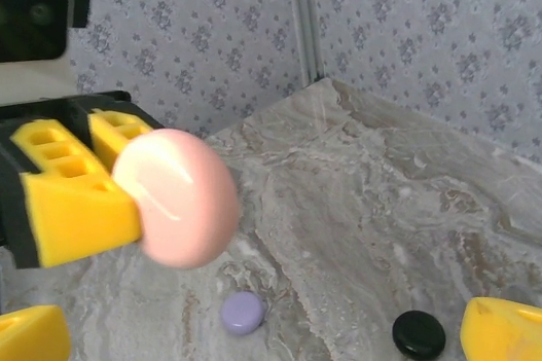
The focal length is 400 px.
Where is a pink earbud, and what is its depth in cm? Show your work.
Pixel: (180, 184)
Edges: (153, 131), (207, 262)
Span in the image = sqrt((207 - 153)^2 + (262 - 131)^2) = 142 px
Actual span: about 4.6 cm
Depth = focal length * actual span / span in the image = 400 * 4.6 / 142 = 13.0 cm
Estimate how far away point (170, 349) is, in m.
0.447
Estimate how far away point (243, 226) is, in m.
0.571
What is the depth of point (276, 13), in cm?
83.3
